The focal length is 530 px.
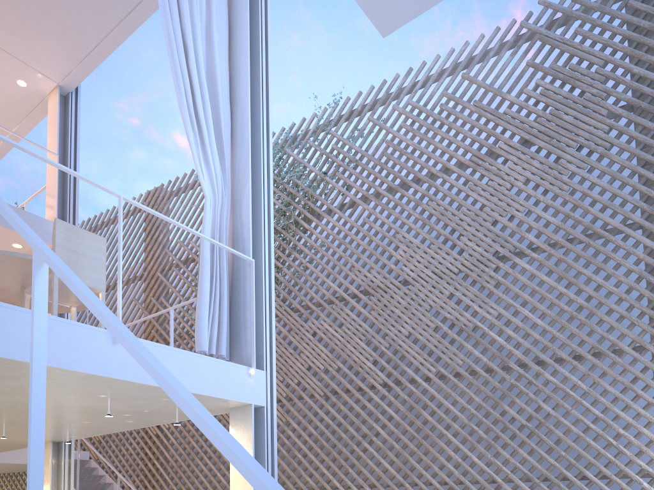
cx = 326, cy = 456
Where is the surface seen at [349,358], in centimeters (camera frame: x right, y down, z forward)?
(17, -77, 417)

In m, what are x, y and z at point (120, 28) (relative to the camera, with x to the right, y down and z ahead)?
(-1.28, -2.65, 3.25)

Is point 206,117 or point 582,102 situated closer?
point 206,117

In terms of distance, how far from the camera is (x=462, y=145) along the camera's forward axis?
3792mm

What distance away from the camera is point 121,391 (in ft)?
6.64

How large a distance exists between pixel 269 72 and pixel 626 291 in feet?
7.89

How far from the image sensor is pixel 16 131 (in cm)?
411

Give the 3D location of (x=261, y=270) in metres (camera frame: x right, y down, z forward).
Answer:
(-0.31, -0.87, 2.47)

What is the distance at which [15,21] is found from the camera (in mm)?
3186

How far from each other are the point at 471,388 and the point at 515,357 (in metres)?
0.47

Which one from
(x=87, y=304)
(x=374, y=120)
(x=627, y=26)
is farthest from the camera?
(x=374, y=120)

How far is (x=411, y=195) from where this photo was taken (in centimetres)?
398

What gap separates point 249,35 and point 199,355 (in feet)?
5.41

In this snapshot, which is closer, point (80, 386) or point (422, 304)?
point (80, 386)

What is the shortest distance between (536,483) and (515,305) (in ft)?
3.94

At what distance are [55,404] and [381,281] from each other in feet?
8.72

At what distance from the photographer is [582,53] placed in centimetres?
341

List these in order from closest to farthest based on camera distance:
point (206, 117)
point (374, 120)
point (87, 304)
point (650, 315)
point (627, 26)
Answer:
point (87, 304)
point (206, 117)
point (650, 315)
point (627, 26)
point (374, 120)

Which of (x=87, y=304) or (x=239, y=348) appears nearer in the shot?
(x=87, y=304)

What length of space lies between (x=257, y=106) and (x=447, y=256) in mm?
1761

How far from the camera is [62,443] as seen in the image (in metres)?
3.52

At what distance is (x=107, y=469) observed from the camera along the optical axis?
5596 mm

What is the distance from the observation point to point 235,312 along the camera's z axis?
2441 mm
